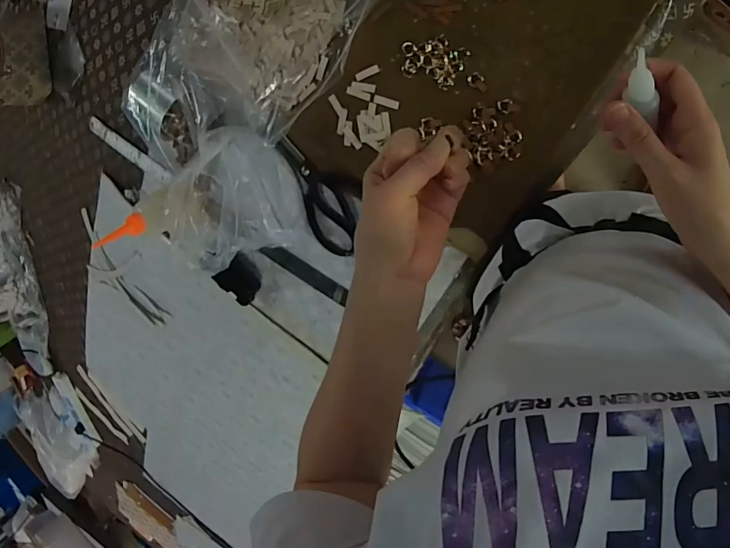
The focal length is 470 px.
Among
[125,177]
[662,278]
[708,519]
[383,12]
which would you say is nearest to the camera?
[708,519]

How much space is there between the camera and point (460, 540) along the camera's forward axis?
18.1 centimetres

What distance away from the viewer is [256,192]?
1.984 feet

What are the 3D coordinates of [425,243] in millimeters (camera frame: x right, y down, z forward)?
(44, -22, 344)

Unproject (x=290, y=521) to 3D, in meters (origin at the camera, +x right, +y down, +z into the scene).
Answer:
(-0.059, 0.173, 0.302)

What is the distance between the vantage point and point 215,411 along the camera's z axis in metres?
0.900

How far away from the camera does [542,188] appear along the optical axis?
0.505 metres

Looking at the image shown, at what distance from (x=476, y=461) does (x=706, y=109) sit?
0.239 metres

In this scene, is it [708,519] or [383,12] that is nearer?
[708,519]

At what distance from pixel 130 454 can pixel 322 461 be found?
1.117 metres

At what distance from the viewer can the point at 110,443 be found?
4.099ft

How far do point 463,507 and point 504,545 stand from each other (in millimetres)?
26

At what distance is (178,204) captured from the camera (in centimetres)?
61.6

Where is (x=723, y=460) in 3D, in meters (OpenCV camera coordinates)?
(0.153, 0.085, 0.151)

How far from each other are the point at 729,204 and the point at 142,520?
1.781m

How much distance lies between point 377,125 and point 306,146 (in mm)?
104

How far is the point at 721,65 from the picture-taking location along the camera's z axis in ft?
2.919

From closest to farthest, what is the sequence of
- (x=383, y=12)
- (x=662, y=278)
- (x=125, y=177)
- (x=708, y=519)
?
(x=708, y=519)
(x=662, y=278)
(x=383, y=12)
(x=125, y=177)

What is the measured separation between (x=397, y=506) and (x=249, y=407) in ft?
2.262

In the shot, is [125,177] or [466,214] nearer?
[466,214]

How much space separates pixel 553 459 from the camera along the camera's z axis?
182 millimetres

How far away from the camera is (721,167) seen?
215 mm
